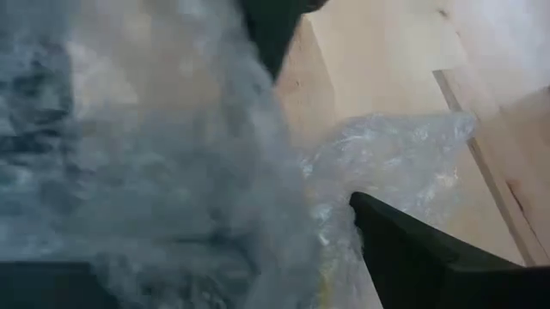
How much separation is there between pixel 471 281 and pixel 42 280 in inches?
2.66

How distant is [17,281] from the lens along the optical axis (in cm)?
3.4

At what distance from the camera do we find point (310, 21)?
0.246 m

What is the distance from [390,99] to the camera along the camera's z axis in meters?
0.227

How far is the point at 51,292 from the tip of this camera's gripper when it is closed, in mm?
84

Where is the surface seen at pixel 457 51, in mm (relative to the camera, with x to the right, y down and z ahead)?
(168, -97, 255)

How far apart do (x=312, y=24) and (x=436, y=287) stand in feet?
0.773

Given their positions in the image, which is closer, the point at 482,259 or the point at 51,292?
the point at 51,292

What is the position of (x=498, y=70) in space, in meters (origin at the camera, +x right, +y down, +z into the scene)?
(0.204, -0.078, 0.252)

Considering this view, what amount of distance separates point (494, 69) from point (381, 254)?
0.862ft

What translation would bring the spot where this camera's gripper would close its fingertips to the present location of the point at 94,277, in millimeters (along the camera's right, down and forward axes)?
(-34, -3, -74)

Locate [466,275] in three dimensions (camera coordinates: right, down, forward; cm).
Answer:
(3.6, 2.3, 5.2)

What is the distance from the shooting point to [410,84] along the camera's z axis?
0.236 metres

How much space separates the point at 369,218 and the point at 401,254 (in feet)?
0.065

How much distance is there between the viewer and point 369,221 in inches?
3.59

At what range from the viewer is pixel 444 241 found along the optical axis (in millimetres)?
67

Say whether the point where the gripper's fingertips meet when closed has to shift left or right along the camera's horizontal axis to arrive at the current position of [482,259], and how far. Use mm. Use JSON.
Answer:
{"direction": "right", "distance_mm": 33}

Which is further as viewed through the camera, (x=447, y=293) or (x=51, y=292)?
(x=447, y=293)

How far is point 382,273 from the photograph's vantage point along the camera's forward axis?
0.272 ft

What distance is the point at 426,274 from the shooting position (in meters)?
0.063

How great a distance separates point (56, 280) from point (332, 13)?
0.897ft

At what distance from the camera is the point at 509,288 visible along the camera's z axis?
4.3 cm

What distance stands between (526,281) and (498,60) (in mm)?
296
